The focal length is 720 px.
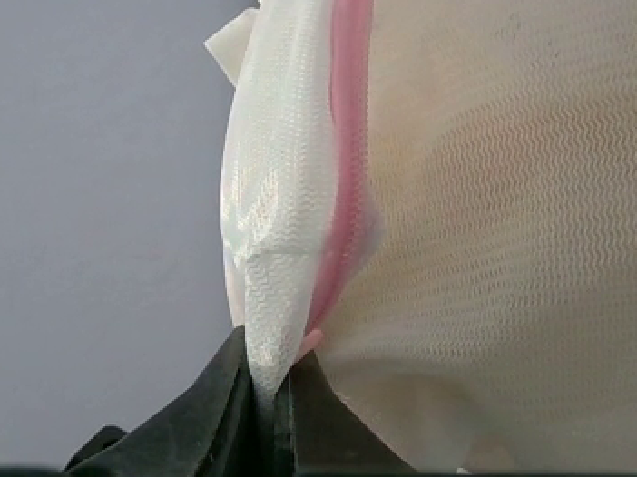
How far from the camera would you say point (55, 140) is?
30.68 inches

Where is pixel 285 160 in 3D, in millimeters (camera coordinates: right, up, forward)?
(-6, 13, 121)

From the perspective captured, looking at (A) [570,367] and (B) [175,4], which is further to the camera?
(B) [175,4]

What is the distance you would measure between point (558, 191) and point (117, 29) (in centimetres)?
77.2

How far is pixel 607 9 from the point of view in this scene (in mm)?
138

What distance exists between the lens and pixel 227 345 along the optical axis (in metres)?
0.133

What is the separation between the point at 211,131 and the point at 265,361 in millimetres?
738

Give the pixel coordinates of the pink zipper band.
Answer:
[351, 66]

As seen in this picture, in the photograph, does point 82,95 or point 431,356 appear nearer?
point 431,356

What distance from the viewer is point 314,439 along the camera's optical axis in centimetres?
8.7

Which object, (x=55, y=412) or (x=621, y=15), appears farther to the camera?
(x=55, y=412)

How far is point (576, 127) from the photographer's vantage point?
138mm

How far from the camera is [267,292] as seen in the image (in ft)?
0.392

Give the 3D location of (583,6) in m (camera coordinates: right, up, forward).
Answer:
(0.051, 0.045, 0.140)

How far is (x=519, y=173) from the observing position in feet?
0.468

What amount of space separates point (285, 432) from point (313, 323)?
1.22 inches

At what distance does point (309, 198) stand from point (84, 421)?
70.1cm

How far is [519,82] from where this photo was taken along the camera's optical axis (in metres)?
0.144
